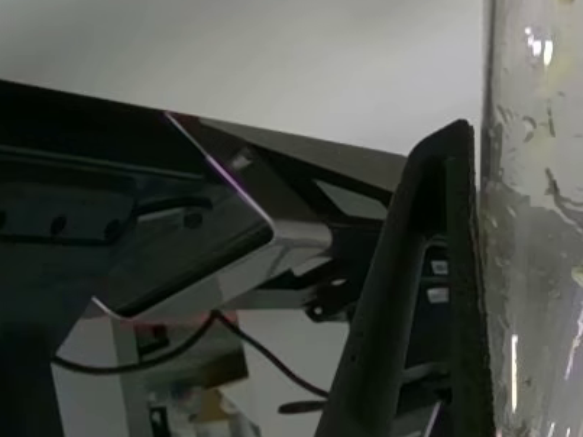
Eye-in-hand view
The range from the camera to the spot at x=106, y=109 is 468 millimetres.
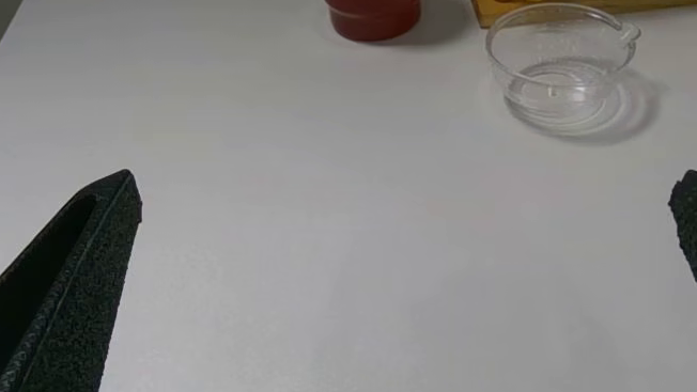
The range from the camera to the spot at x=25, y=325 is 87 millimetres.
